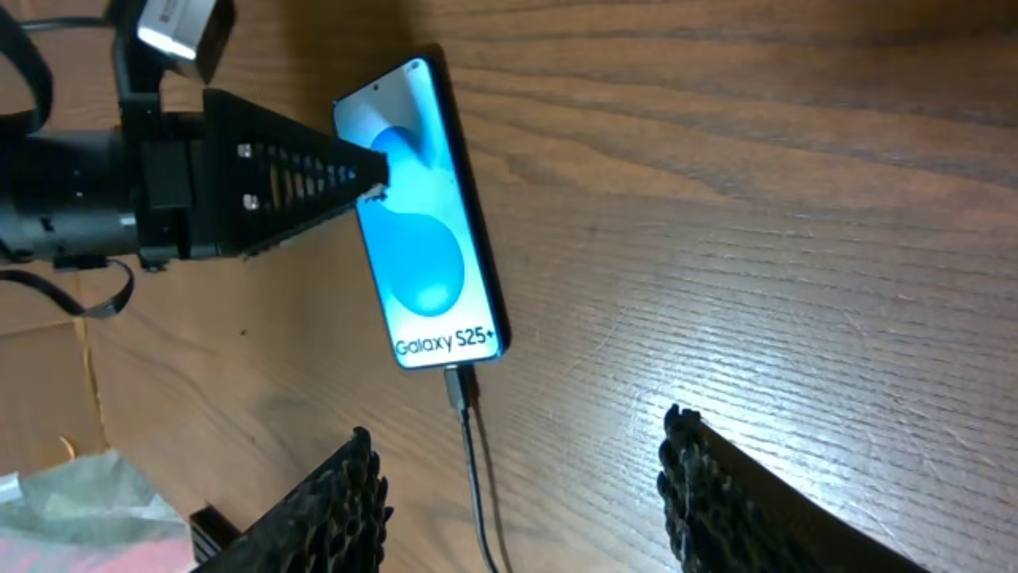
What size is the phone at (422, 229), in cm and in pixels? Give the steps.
Actual span ≈ 15.5 cm
Edge pixels: (385, 74), (454, 363)
Span in pixels = √((454 - 385)² + (363 - 74)²) = 297 px
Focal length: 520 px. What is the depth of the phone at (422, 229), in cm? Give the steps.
Depth = focal length · actual span / span in pixels = 520 · 15.5 / 297 = 27.1 cm
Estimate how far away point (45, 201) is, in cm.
20.2
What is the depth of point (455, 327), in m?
0.270
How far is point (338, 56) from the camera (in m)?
0.305
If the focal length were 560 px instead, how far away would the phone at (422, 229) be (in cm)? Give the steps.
Depth = focal length · actual span / span in pixels = 560 · 15.5 / 297 = 29.2 cm
